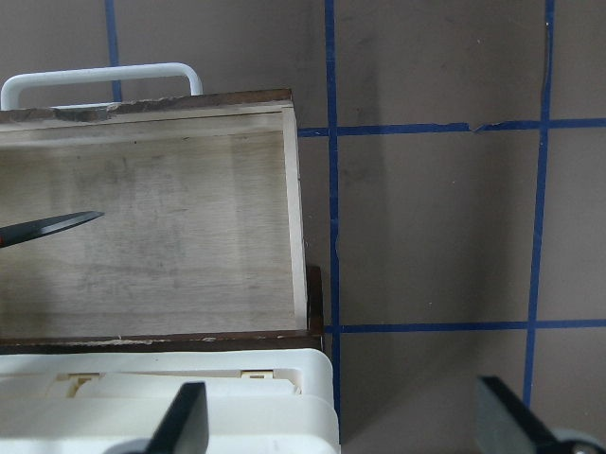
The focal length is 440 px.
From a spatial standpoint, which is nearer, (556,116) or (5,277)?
(5,277)

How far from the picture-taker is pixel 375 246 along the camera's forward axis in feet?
1.71

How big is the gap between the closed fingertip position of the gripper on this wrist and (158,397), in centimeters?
15.8

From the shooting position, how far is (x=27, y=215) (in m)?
0.40

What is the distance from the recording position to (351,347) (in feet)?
1.78

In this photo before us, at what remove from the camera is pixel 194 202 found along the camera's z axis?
39.1cm

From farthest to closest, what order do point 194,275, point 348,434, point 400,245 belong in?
point 348,434 → point 400,245 → point 194,275

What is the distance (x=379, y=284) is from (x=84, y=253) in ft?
1.05

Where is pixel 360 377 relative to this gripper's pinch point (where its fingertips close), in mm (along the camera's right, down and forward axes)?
(54, 134, 391)

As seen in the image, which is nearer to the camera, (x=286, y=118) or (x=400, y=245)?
(x=286, y=118)

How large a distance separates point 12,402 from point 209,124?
23.6cm

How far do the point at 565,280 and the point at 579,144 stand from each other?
0.527 ft

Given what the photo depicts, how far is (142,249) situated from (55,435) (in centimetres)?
18.3

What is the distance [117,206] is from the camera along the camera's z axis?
39.6cm

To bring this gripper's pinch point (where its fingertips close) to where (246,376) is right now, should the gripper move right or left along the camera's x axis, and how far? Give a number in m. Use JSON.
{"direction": "left", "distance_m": 0.052}

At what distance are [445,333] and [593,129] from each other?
290 mm

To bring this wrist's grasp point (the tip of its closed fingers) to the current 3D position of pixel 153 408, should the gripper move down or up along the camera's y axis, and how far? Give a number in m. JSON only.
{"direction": "down", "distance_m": 0.050}

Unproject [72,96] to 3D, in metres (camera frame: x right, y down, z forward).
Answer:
(-0.272, -0.148, 0.502)

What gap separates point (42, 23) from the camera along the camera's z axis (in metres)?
0.49

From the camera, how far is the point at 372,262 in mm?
524

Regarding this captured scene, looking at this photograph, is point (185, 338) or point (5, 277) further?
point (5, 277)

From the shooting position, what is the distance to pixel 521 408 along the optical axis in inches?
4.77

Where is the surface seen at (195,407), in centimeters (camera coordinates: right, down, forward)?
(-3.3, 5.4, 12.9)

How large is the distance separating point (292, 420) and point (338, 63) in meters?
0.38

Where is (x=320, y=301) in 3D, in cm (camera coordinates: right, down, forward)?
(1.1, 7.0, 39.7)

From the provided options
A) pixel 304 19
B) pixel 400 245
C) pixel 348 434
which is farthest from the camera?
pixel 348 434

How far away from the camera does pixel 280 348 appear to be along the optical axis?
32.1cm
